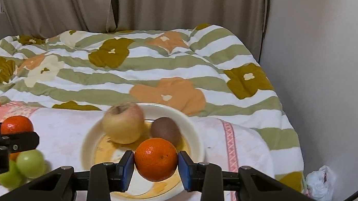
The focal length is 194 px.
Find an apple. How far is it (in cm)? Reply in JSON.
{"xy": [123, 123], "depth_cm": 30.0}
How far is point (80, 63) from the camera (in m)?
0.965
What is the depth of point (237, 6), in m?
1.104
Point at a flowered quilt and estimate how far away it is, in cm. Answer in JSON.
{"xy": [151, 72], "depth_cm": 82.7}
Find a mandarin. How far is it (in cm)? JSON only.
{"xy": [156, 159], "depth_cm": 12.4}
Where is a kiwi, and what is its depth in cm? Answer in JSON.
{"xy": [167, 130], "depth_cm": 31.3}
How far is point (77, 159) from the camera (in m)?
0.320
